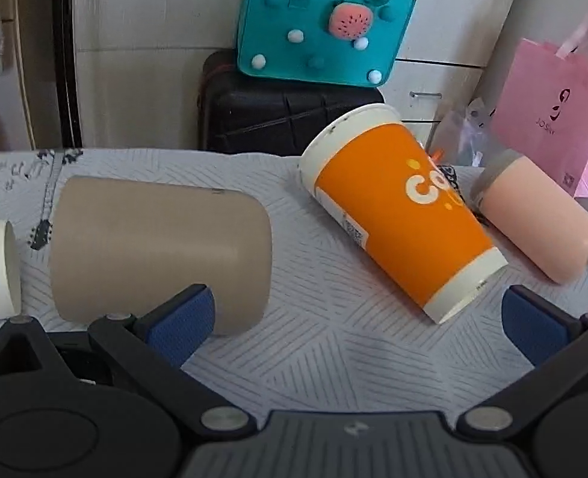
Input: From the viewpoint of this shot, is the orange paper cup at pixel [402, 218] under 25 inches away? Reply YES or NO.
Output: YES
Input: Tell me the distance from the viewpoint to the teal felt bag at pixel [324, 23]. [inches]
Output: ~27.1 inches
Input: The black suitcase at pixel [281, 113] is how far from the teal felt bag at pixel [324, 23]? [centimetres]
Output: ~17.6 centimetres
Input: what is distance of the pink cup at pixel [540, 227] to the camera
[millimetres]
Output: ~303 millimetres
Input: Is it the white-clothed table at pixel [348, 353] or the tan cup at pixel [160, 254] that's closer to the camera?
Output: the tan cup
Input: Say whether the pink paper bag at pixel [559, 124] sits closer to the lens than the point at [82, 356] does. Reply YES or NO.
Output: NO
